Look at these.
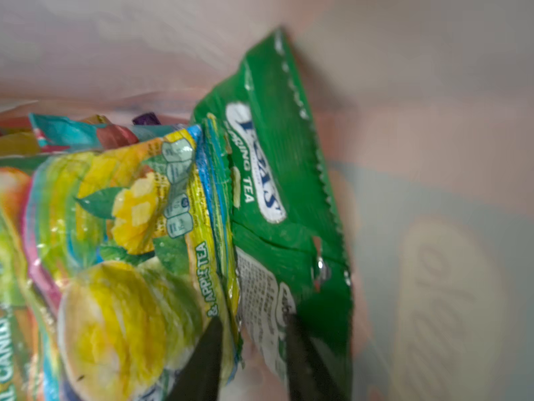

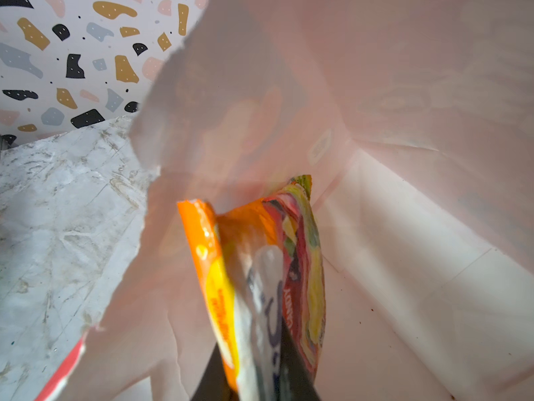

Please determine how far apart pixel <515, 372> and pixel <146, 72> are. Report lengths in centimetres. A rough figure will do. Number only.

66

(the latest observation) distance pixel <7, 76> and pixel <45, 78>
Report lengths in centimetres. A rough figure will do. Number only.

5

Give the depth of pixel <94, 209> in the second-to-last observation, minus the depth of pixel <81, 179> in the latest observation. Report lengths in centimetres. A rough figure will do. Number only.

-25

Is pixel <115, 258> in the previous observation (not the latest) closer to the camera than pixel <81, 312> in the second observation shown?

yep

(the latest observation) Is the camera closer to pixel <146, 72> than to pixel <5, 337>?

nope

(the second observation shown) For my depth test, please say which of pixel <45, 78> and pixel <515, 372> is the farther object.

pixel <45, 78>

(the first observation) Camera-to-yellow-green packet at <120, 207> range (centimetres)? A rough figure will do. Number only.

9

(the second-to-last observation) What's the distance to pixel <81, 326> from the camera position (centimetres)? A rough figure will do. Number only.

8

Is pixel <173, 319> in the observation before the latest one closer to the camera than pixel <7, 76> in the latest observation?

yep

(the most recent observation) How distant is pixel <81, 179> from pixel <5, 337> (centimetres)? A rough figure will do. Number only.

20

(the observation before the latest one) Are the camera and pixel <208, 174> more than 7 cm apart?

yep

